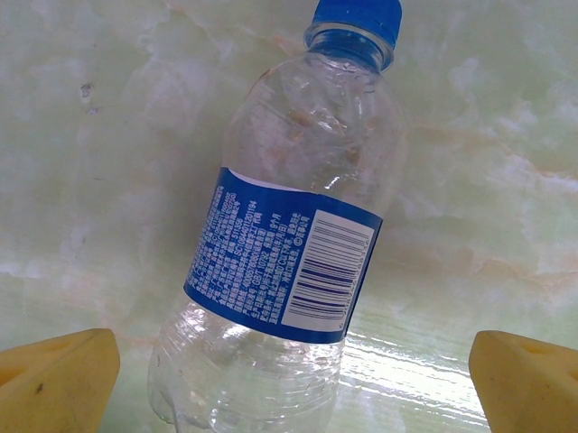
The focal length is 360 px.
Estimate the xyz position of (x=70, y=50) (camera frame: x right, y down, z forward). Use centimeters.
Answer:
(-9.3, -7.1, 14.9)

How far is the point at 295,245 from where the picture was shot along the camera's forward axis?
98 mm

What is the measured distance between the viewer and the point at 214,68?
0.149 m

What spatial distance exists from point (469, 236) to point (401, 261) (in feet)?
0.102

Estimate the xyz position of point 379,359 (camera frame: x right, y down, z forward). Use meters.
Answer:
(0.040, 0.064, 0.157)

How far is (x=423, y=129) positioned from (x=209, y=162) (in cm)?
9.2

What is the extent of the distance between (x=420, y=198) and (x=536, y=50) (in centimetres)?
7.9

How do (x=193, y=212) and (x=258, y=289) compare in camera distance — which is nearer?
(x=258, y=289)

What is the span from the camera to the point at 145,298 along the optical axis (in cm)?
15.6

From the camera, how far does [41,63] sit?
15.0 centimetres

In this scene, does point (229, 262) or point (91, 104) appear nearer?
point (229, 262)

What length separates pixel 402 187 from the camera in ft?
0.496

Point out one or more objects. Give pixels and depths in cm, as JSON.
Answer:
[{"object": "blue-capped bottle", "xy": [289, 234], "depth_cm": 9.8}, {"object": "table", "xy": [470, 181], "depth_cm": 15.1}]

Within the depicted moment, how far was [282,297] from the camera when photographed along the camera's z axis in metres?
0.098

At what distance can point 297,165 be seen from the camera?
0.343 ft

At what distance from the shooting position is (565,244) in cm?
15.2

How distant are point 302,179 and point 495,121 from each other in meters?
0.100
